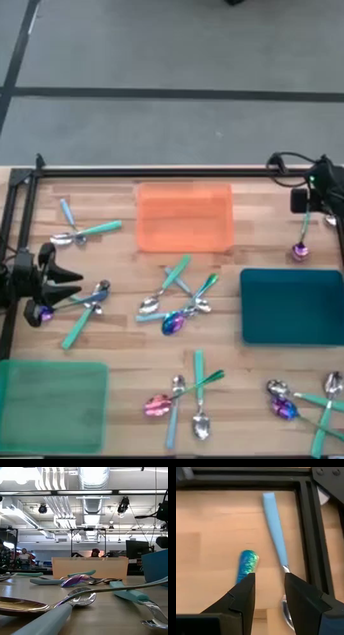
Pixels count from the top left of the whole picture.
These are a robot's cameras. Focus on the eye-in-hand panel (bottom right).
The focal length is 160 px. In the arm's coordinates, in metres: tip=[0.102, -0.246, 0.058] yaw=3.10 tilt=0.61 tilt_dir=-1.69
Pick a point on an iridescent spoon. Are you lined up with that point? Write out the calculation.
Iridescent spoon: at (247, 565)
Going straight down, the gripper lands at: (264, 587)
Error right in the image ≈ -0.020 m
Error up in the image ≈ 0.025 m
Image right, in the arm's axes = (cos(yaw), sin(yaw)) = (cos(3.10), sin(3.10)) = (-0.999, 0.042)
Image up, in the arm's axes = (-sin(yaw), cos(yaw)) = (-0.042, -0.999)
Move = error right * image right + error up * image up = -0.020 * (-0.999, 0.042) + 0.025 * (-0.042, -0.999) = (0.019, -0.026) m
Target = tip + move = (0.102, -0.246) + (0.019, -0.026) = (0.121, -0.272) m
Length of the move = sqrt(0.019^2 + (-0.026)^2) = 0.032 m
Lined up (within 0.02 m)? 0.032 >= 0.02, so no
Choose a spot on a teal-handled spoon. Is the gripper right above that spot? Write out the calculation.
Teal-handled spoon: at (275, 530)
Going straight down, the gripper lands at: (264, 587)
Error right in the image ≈ 0.012 m
Error up in the image ≈ 0.067 m
Image right, in the arm's axes = (cos(yaw), sin(yaw)) = (cos(3.10), sin(3.10)) = (-0.999, 0.042)
Image up, in the arm's axes = (-sin(yaw), cos(yaw)) = (-0.042, -0.999)
Move = error right * image right + error up * image up = 0.012 * (-0.999, 0.042) + 0.067 * (-0.042, -0.999) = (-0.015, -0.066) m
Target = tip + move = (0.102, -0.246) + (-0.015, -0.066) = (0.087, -0.312) m
Length of the move = sqrt((-0.015)^2 + (-0.066)^2) = 0.068 m
Lined up (within 0.02 m)? 0.068 >= 0.02, so no
